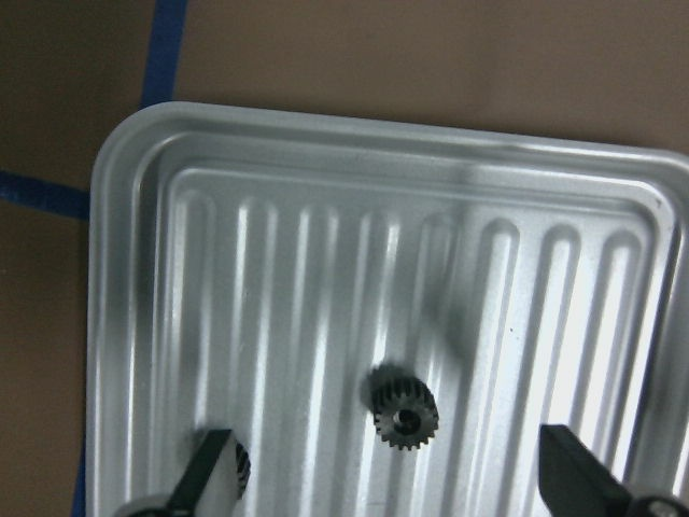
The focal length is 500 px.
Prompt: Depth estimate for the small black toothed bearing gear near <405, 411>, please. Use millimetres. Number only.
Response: 170

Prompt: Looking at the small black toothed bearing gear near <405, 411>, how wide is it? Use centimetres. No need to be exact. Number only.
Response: 2

